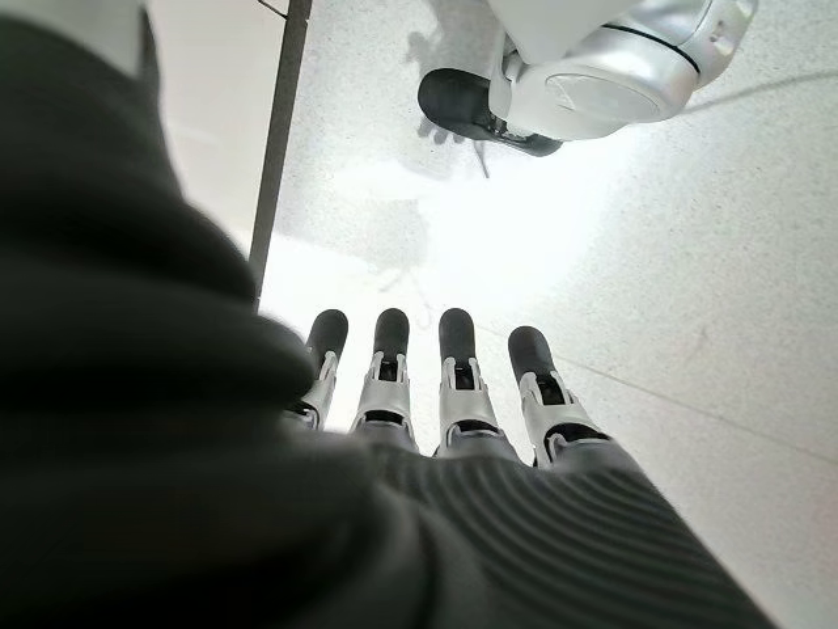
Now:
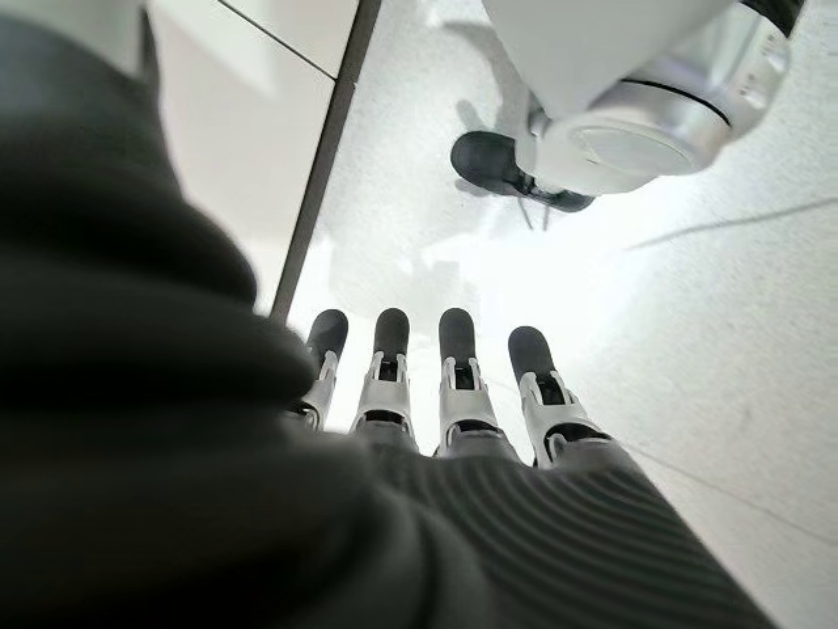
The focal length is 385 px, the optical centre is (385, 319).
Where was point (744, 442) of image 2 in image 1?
[700, 359]
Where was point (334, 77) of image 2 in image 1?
[284, 14]
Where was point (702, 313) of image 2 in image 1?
[664, 245]
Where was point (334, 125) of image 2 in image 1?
[289, 69]
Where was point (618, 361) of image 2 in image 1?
[588, 296]
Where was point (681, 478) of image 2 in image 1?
[644, 397]
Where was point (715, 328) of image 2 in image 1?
[675, 257]
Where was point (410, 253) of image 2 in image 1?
[383, 206]
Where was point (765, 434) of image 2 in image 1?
[718, 351]
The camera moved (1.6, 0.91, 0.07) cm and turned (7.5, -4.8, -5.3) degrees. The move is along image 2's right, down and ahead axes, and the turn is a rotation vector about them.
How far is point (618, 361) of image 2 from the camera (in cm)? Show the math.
In image 1: (588, 296)
Lens distortion: small
With the camera's turn undone = (588, 296) rotated by (-7.5, 4.8, 5.3) degrees = (631, 368)
Parallax in x = 631 - 618 = 13 px
Pixels from centre = 631 - 385 = 246 px
Depth = (focal length × move right - pixels from centre × move ahead) / parallax = (385 × 1.6 - 246 × 0.07) / 13 = (616 - 17.22) / 13 = 598.78 / 13 = 46.1 cm
